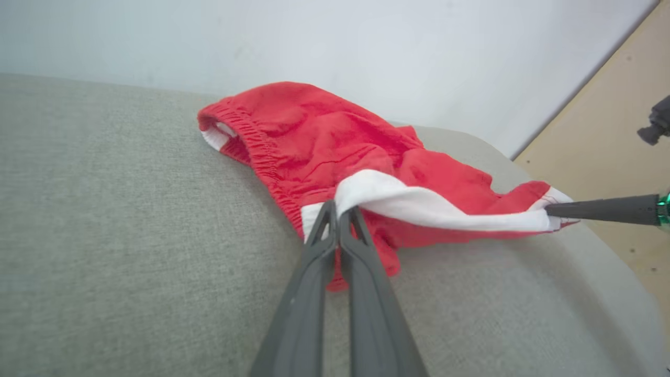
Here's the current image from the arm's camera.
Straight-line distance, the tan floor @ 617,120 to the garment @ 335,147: 1017 millimetres.
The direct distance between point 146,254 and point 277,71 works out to 406 millimetres.
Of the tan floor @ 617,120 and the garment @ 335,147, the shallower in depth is the garment.
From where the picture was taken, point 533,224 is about 215 millimetres away.
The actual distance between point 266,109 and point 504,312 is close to 235 millimetres.
